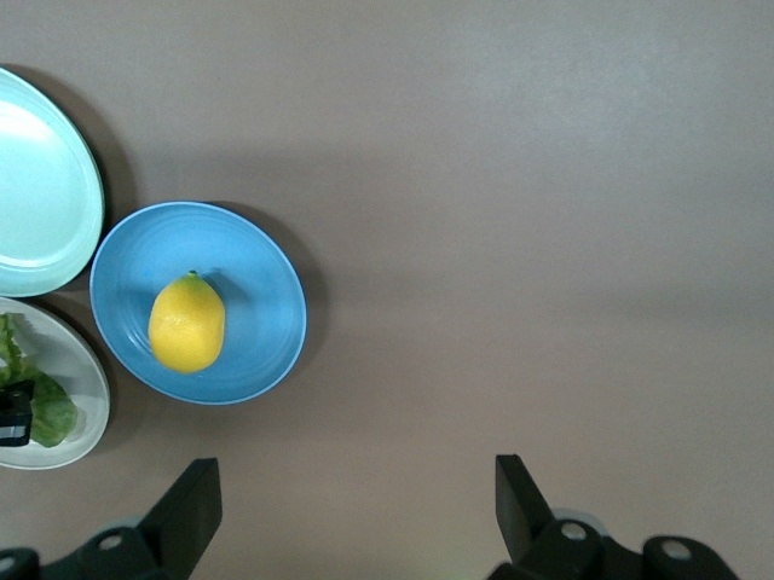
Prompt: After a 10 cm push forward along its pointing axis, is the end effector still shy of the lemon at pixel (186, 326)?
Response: Yes.

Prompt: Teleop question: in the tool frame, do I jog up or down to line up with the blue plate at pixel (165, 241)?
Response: up

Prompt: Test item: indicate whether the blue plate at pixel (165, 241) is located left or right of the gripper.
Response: left

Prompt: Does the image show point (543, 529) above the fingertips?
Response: No.

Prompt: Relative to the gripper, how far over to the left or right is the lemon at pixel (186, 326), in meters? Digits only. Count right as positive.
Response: -0.157

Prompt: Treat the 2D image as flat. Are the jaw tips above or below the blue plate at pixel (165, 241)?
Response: Below.

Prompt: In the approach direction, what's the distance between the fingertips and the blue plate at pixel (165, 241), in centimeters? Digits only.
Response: 26.7

